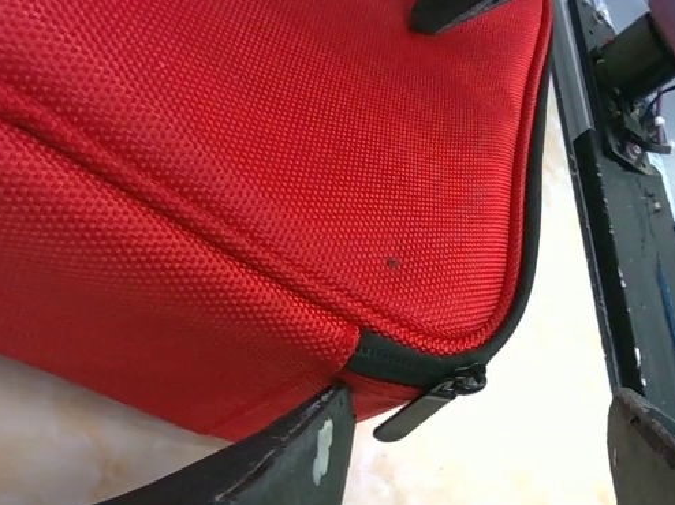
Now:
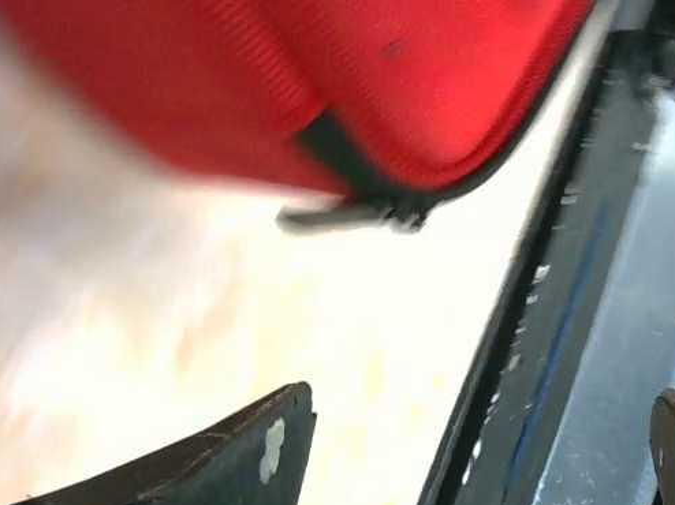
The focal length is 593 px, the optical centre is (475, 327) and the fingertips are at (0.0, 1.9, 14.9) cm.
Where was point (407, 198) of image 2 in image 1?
[460, 367]
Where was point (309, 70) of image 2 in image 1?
[336, 310]
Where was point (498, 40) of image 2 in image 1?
[472, 210]
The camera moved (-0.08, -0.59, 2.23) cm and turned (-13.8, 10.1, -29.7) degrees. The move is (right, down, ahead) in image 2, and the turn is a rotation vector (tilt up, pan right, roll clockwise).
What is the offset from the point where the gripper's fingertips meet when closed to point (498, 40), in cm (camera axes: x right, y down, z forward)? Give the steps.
In image 1: (472, 210)
Lens distortion: too large to triangulate
Estimated depth ≈ 13.9 cm
Right of the camera = (x − centre x) × depth / focal length = (498 − 475) × 13.9 / 593 = 0.5 cm
Down from the camera = (y − centre y) × depth / focal length = (40 − 327) × 13.9 / 593 = -6.7 cm
Offset = (right, down, depth) − fingertips = (0.5, -6.7, 13.9) − (0.0, 1.9, 14.9) = (0.5, -8.6, -1.0) cm
Is that point where the fingertips would close? no
